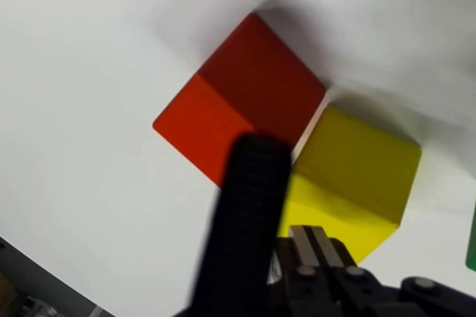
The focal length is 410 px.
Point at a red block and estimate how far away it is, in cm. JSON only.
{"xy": [251, 96], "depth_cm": 16.7}
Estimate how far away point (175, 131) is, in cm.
18.8
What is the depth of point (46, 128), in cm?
35.7
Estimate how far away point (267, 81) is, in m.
0.17
